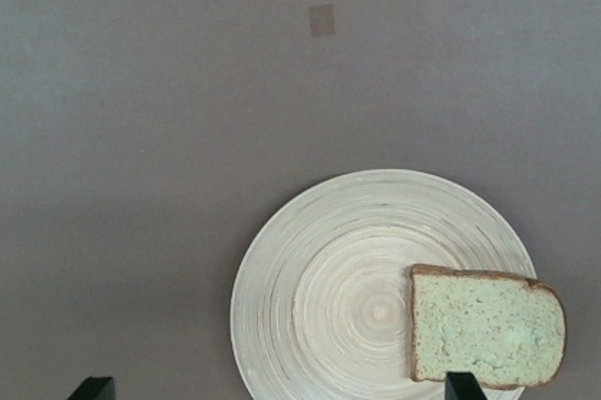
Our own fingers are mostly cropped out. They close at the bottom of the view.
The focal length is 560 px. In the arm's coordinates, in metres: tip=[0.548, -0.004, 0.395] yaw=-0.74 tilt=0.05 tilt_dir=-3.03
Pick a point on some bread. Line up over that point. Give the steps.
Bread: pixel (494, 326)
Where the gripper would land: (319, 192)
Gap right in the image ≈ 0.163 m
Gap up in the image ≈ -0.126 m
Image right, in the arm's axes = (cos(yaw), sin(yaw)) = (cos(-0.74), sin(-0.74)) = (0.738, -0.674)
Image up, in the arm's axes = (-sin(yaw), cos(yaw)) = (0.674, 0.738)
Move = gap right × image right + gap up × image up = 0.163 × (0.738, -0.674) + (-0.126) × (0.674, 0.738) = (0.035, -0.203) m
Target = tip + move = (0.548, -0.004) + (0.035, -0.203) = (0.583, -0.207) m
Distance to move = √(0.035² + (-0.203)²) = 0.206 m
Already lined up (within 0.02 m)? 0.206 ≥ 0.02, so no
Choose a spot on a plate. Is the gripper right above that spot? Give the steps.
Plate: pixel (322, 284)
Where the gripper would land: (319, 192)
Gap right in the image ≈ -0.001 m
Gap up in the image ≈ -0.097 m
Image right, in the arm's axes = (cos(yaw), sin(yaw)) = (cos(-0.74), sin(-0.74)) = (0.738, -0.674)
Image up, in the arm's axes = (-sin(yaw), cos(yaw)) = (0.674, 0.738)
Move = gap right × image right + gap up × image up = -0.001 × (0.738, -0.674) + (-0.097) × (0.674, 0.738) = (-0.066, -0.071) m
Target = tip + move = (0.548, -0.004) + (-0.066, -0.071) = (0.482, -0.075) m
Distance to move = √((-0.066)² + (-0.071)²) = 0.097 m
Lined up (within 0.02 m)? 0.097 ≥ 0.02, so no
